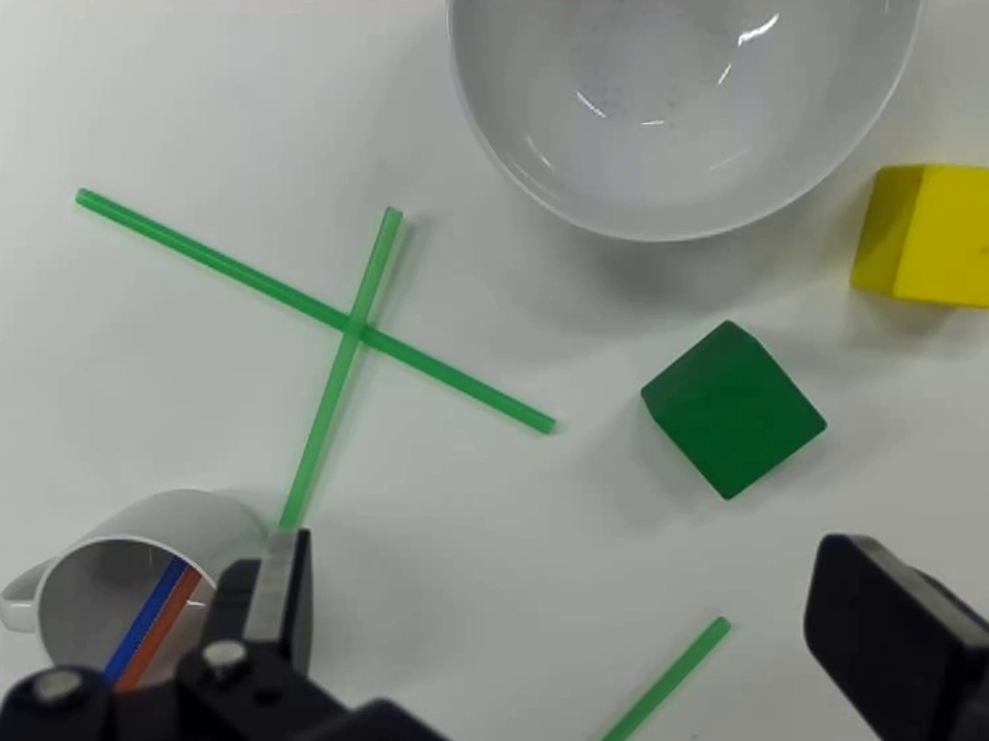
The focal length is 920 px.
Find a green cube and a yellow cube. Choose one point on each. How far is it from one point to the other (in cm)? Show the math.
Green cube: at (735, 409), depth: about 36.9 cm
Yellow cube: at (984, 239), depth: about 33.7 cm
Gap across the image: about 9.9 cm
Depth gap = 36.9 - 33.7 = 3.2 cm
Distance = sqrt(gap across the image^2 + depth gap^2) = sqrt(9.9^2 + 3.2^2) = 10.4 cm
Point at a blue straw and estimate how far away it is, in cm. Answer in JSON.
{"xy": [147, 617], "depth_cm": 42.9}
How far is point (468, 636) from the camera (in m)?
0.475
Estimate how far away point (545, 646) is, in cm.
47.0
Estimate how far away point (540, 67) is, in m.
0.375
